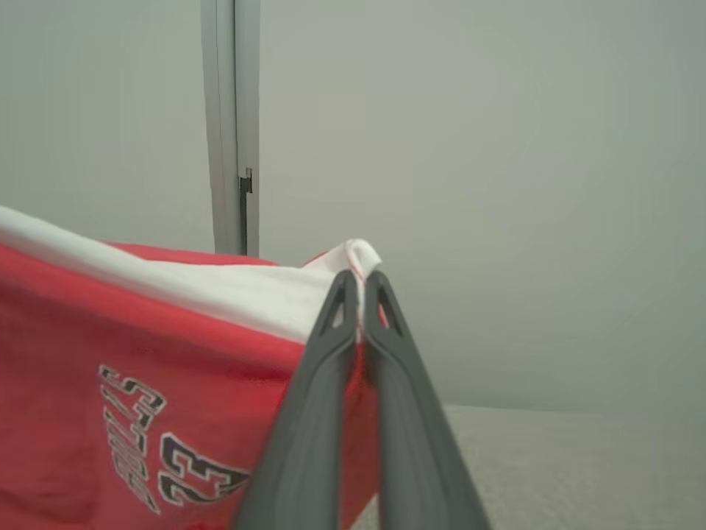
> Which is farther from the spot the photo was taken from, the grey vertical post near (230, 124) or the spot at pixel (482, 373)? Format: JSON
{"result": "spot at pixel (482, 373)"}
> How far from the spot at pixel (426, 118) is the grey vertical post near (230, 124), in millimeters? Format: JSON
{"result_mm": 250}
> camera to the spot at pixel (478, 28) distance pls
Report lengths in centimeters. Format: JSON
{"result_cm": 40.2}
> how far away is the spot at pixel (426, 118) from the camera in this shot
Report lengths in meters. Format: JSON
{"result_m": 0.443}
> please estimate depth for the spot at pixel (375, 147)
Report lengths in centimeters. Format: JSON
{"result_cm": 46.1}
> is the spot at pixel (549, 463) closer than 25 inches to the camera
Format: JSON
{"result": true}
